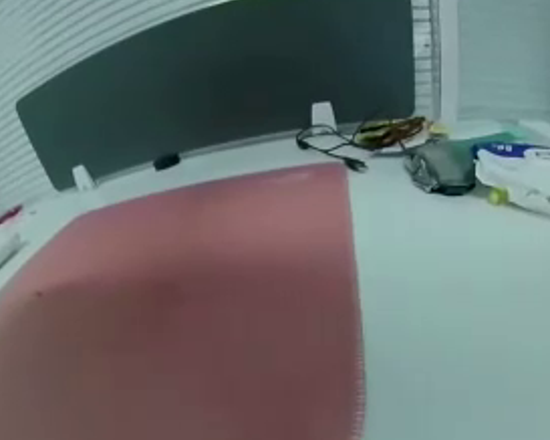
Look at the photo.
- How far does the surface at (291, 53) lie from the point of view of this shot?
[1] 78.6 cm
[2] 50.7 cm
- [2]
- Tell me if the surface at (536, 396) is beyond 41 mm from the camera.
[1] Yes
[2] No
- [1]
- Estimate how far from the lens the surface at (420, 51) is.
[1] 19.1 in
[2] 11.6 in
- [1]
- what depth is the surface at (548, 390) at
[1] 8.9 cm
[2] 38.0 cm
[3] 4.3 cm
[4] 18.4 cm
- [1]
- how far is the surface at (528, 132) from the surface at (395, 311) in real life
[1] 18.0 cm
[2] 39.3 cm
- [2]
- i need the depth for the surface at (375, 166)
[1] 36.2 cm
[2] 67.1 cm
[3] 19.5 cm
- [1]
